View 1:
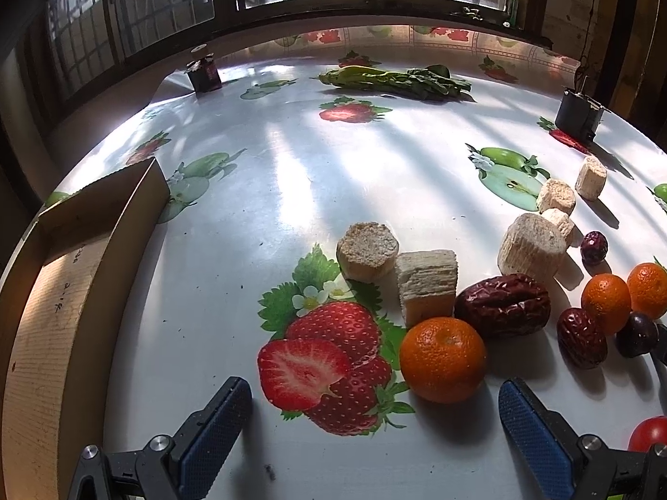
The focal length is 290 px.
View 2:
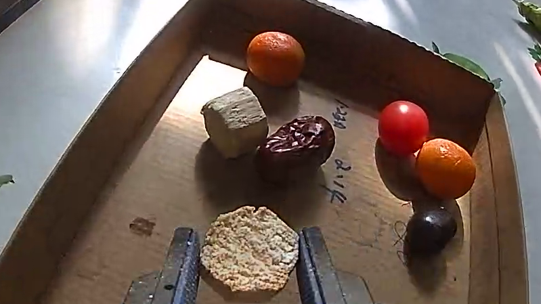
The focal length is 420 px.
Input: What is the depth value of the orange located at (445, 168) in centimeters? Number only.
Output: 20.0
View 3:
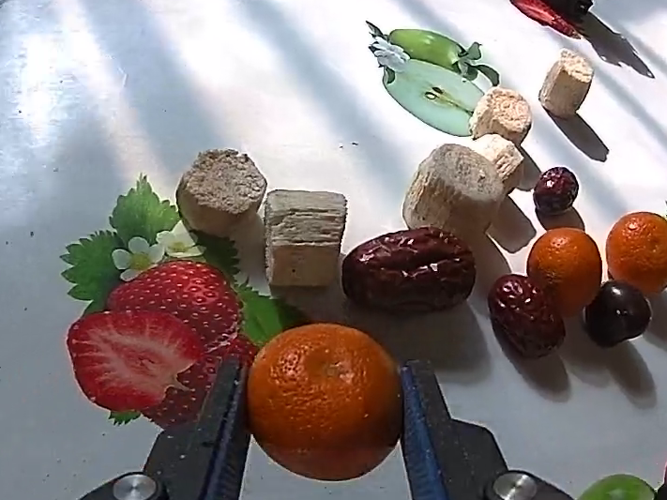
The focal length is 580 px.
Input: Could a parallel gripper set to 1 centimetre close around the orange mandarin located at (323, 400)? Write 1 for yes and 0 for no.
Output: 0
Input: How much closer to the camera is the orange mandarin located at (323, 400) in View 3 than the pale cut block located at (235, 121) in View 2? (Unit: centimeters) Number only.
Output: 7.5
